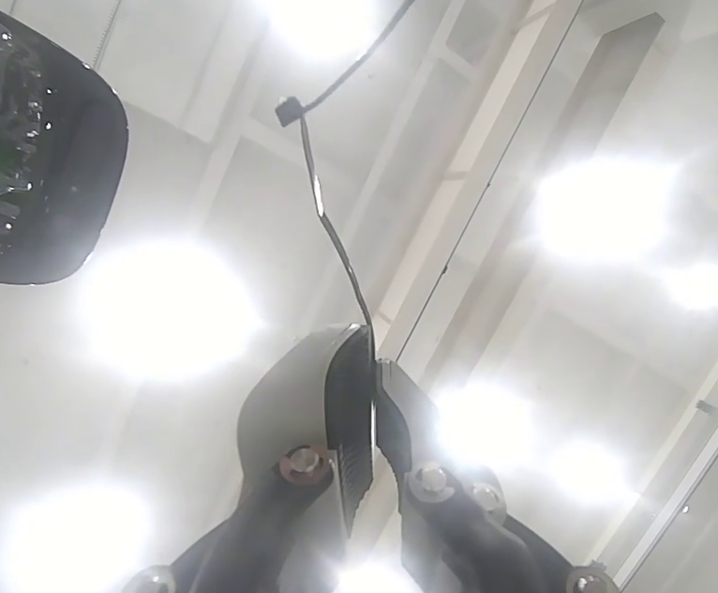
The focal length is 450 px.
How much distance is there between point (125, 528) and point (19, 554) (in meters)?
0.848

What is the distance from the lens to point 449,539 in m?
0.072

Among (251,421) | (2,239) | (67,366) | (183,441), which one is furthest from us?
(183,441)

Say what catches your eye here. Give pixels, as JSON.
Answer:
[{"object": "black zip tie", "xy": [351, 270]}]

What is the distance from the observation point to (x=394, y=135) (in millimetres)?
4682

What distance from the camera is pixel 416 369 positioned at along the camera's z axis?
16.540 ft

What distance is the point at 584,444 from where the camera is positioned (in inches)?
151.18

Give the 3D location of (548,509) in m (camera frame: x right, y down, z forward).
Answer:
(1.761, 1.944, 3.829)

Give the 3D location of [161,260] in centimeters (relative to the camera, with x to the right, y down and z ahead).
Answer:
(-160.6, -28.9, 377.8)

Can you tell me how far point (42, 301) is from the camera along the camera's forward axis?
3403 millimetres

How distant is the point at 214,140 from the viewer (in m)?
3.905

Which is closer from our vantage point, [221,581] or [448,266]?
[221,581]

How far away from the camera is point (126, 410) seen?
3.783 meters

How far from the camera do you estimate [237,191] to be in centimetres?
403.5

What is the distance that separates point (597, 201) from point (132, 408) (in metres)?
4.623

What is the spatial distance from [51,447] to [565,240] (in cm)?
489.6

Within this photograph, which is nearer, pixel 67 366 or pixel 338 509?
pixel 338 509

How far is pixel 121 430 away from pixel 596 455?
422.0 cm
